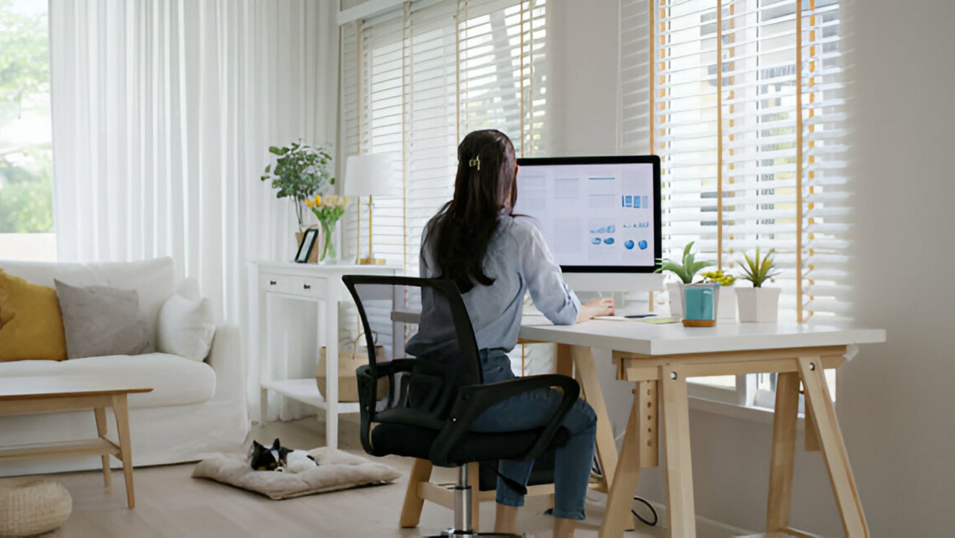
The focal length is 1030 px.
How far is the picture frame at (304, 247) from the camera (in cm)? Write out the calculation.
Edge pixels: (313, 227), (301, 263)
Physical span ≈ 18.1 cm
Span in pixels = √((313 − 301)² + (263 − 227)²) = 38 px
Depth = focal length × physical span ÷ span in pixels = 1030 × 18.1 ÷ 38 = 490.6 cm
